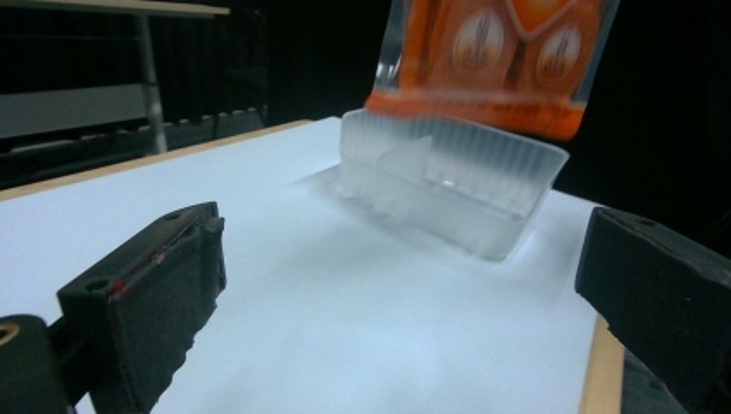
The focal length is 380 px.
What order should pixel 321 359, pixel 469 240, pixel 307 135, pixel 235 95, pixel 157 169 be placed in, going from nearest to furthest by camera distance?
pixel 321 359 → pixel 469 240 → pixel 157 169 → pixel 307 135 → pixel 235 95

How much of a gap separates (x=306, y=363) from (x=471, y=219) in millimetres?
211

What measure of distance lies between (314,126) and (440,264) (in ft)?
1.345

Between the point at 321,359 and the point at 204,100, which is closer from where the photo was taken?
the point at 321,359

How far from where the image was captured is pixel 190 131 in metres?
2.265

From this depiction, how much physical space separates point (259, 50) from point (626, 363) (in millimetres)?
2567

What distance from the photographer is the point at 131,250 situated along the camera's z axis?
0.067m

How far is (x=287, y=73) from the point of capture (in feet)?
5.006

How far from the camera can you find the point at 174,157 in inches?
19.25

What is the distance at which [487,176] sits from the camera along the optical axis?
476 millimetres

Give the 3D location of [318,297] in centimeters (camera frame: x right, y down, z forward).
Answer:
(-3.8, 7.3, 30.1)

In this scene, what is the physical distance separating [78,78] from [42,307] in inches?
65.07

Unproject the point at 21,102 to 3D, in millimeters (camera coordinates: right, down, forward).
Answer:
(-1225, -373, 1323)

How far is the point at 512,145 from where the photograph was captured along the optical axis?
44.6 centimetres

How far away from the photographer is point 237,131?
2.351 m

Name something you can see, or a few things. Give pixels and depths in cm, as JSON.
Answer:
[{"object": "bag", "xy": [490, 59], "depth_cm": 29.7}, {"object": "tub", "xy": [449, 178], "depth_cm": 50.9}]

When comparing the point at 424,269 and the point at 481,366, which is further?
the point at 424,269

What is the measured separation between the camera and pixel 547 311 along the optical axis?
32.0 cm
